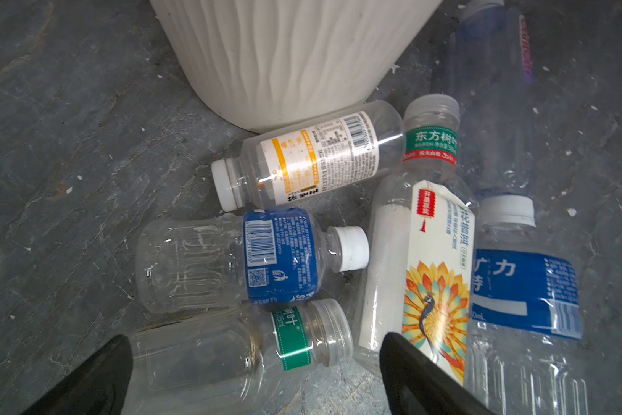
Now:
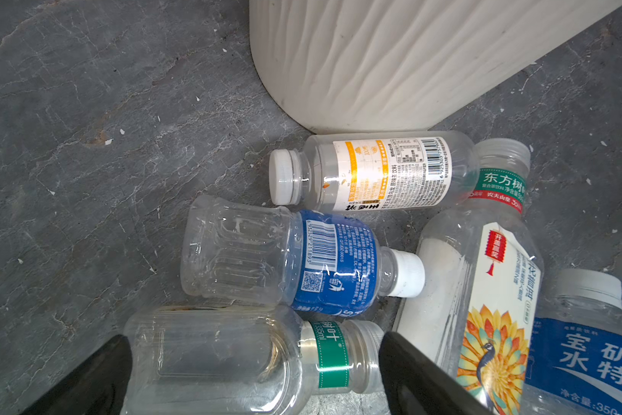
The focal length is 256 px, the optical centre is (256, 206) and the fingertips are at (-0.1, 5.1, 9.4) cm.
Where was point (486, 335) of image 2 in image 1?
[424, 289]
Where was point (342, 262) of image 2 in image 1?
[280, 253]
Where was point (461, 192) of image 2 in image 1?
[396, 157]
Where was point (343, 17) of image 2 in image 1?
[226, 35]
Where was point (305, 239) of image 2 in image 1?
[245, 240]
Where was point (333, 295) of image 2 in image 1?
[280, 285]
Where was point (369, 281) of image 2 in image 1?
[309, 265]
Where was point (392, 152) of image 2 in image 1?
[316, 139]
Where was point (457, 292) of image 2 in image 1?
[397, 254]
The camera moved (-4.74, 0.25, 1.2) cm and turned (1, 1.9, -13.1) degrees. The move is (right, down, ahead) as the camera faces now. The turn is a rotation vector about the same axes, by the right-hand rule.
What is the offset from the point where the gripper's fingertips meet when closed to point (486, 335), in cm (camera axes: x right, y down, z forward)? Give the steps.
Match in image 1: (424, 289)
Lens distortion: small
With the camera's turn undone = (424, 289) rotated by (-1, -1.9, 13.1) degrees = (390, 327)
Parallax in x = 390 - 486 = -96 px
Pixels from centre = 390 - 256 = 134 px
Depth = (focal length * move right - pixels from centre * move ahead) / parallax = (256 * (-4.74) - 134 * 1.2) / (-96) = (-1213.44 - 160.8) / (-96) = -1374.24 / (-96) = 14.3 cm
Right of the camera ≈ 12.9 cm
Down from the camera ≈ 6.8 cm
Offset = (right, down, depth) - fingertips = (12.9, 6.8, 14.3) - (-0.1, 5.1, 9.4) = (13.0, 1.7, 4.9) cm
Is that point where the fingertips would close? no
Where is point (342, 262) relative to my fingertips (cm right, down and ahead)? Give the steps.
Match in image 1: (280, 253)
Lens distortion: small
With the camera's turn undone = (280, 253) rotated by (-1, -1.9, 13.1) degrees = (260, 261)
Parallax in x = 260 - 342 = -82 px
Pixels from centre = 260 - 256 = 4 px
Depth = (focal length * move right - pixels from centre * move ahead) / parallax = (256 * (-4.74) - 4 * 1.2) / (-82) = (-1213.44 - 4.8) / (-82) = -1218.24 / (-82) = 14.9 cm
Right of the camera ≈ 5.0 cm
Down from the camera ≈ 3.0 cm
Offset = (right, down, depth) - fingertips = (5.0, 3.0, 14.9) - (-0.1, 5.1, 9.4) = (5.1, -2.1, 5.5) cm
Is that point where the fingertips would close? no
